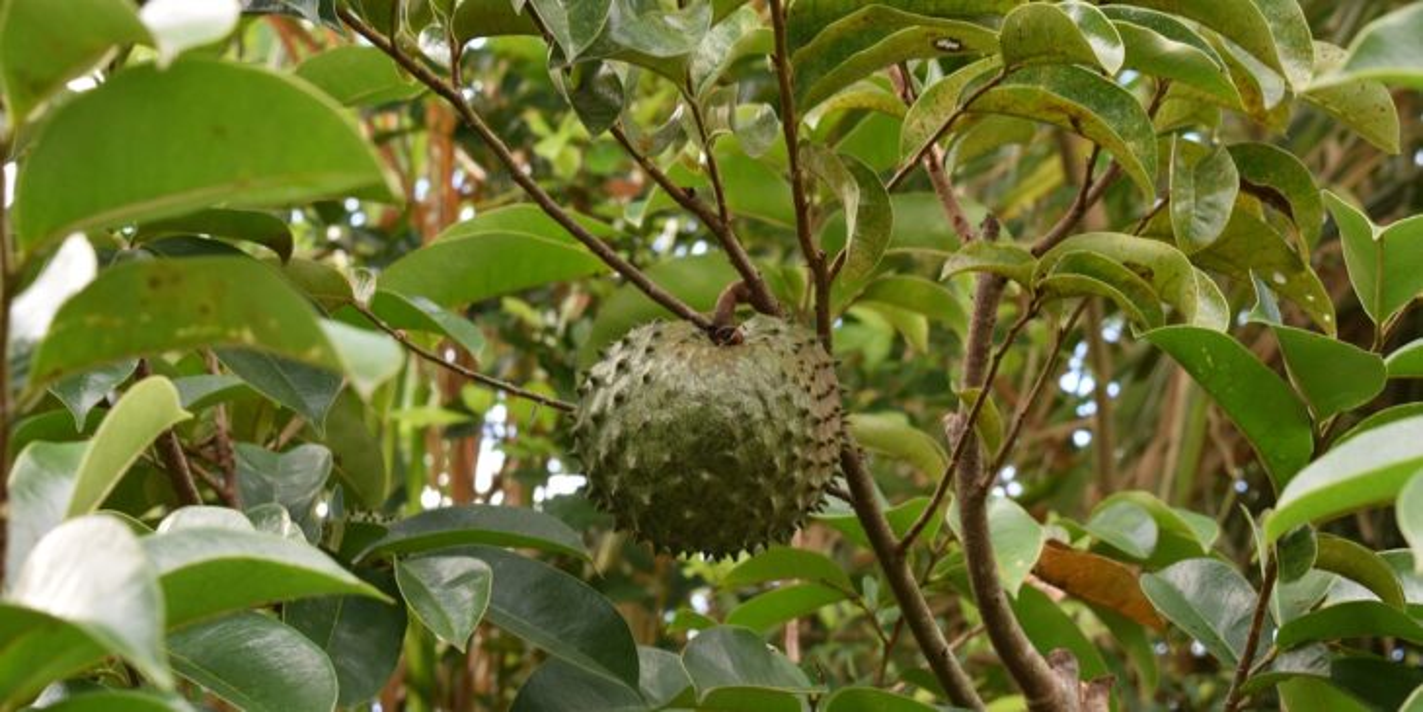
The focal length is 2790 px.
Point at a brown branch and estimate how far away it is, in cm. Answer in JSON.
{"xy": [521, 172], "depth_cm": 143.6}
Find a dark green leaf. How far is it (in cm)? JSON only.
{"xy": [1244, 395], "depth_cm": 140.5}
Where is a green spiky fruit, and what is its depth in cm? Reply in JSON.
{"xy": [710, 434], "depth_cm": 151.5}
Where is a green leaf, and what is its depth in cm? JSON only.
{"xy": [162, 141], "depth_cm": 102.0}
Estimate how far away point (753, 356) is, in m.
1.536
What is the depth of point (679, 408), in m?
1.521
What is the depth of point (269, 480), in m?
1.582
